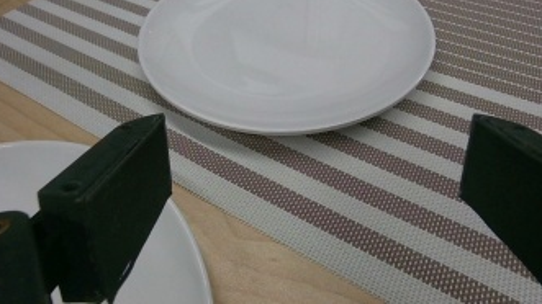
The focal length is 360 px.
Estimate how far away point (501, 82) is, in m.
0.230
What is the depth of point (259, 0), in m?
0.294
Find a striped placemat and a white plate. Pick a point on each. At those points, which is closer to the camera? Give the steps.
Striped placemat: pixel (347, 192), depth ≈ 17.8 cm
White plate: pixel (287, 41), depth ≈ 25.8 cm
Compare the depths: 17.8 < 25.8
Answer: striped placemat
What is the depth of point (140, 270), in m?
0.145
